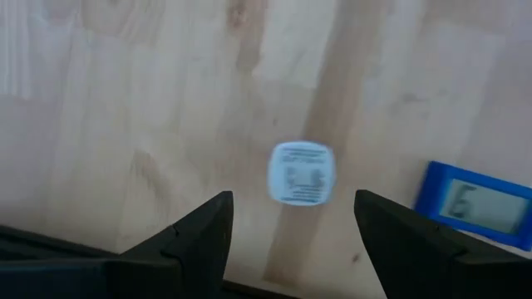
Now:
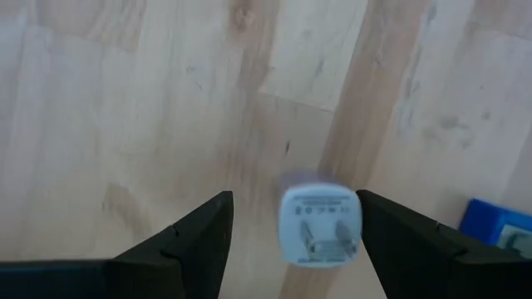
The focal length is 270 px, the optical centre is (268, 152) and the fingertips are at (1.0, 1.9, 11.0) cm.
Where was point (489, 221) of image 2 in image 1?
[442, 177]
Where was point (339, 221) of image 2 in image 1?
[317, 170]
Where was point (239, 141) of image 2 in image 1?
[237, 117]
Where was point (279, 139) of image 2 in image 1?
[269, 113]
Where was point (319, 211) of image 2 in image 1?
[300, 161]
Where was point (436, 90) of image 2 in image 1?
[398, 70]
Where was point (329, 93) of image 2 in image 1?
[308, 74]
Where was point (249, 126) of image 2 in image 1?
[245, 104]
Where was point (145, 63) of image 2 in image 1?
[163, 55]
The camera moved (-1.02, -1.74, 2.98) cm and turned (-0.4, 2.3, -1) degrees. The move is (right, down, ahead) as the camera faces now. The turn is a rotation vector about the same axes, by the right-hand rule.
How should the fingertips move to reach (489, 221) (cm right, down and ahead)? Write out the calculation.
Same point in image 1: (442, 177)
Lens distortion: small
Corrected for the turn = (442, 177) rotated by (0.4, -2.3, 1) degrees = (427, 177)
Disparity in x = 427 - 489 = -62 px
Pixels from centre = 427 - 268 = 159 px
Depth = (focal length · move right - pixels from centre · move ahead) / disparity = (270 · (-1.02) - 159 · 2.98) / (-62) = (-275.4 - 473.82) / (-62) = -749.22 / (-62) = 12.1 cm
Right of the camera = (x - centre x) · depth / focal length = (489 - 268) · 12.1 / 270 = 9.9 cm
Down from the camera = (y - centre y) · depth / focal length = (221 - 152) · 12.1 / 270 = 3.1 cm
From the fingertips = (right, down, depth) - fingertips = (9.9, 3.1, 12.1) - (1.0, 1.9, 11.0) = (8.9, 1.2, 1.1) cm
Between the fingers? no
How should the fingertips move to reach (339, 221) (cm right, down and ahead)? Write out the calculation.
Same point in image 1: (317, 170)
Lens distortion: small
Corrected for the turn = (317, 170) rotated by (0.4, -2.3, 1) degrees = (306, 169)
Disparity in y = 169 - 221 = -52 px
Pixels from centre = 169 - 152 = 17 px
Depth = (focal length · move down - pixels from centre · move ahead) / disparity = (270 · (-1.74) - 17 · 2.98) / (-52) = (-469.8 - 50.66) / (-52) = -520.46 / (-52) = 10.0 cm
Right of the camera = (x - centre x) · depth / focal length = (339 - 268) · 10.0 / 270 = 2.6 cm
Down from the camera = (y - centre y) · depth / focal length = (221 - 152) · 10.0 / 270 = 2.6 cm
From the fingertips = (right, down, depth) - fingertips = (2.6, 2.6, 10.0) - (1.0, 1.9, 11.0) = (1.6, 0.7, -1.0) cm
Between the fingers? yes
